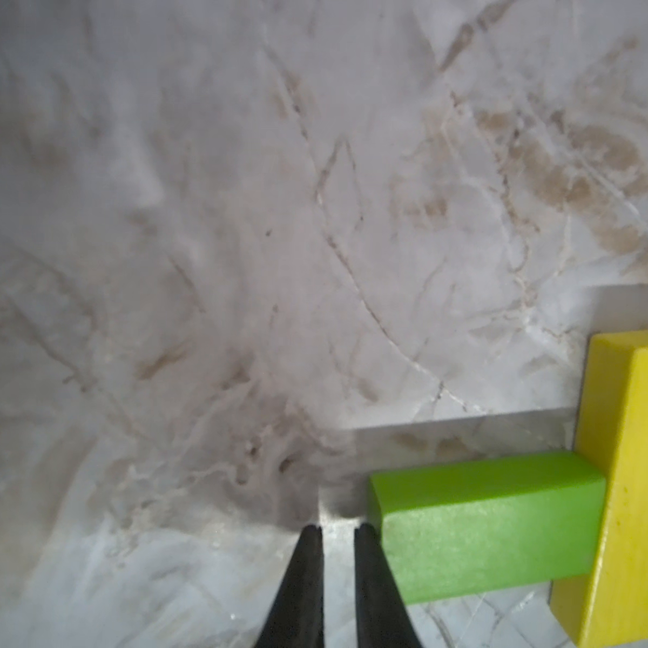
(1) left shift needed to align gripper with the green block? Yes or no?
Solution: No.
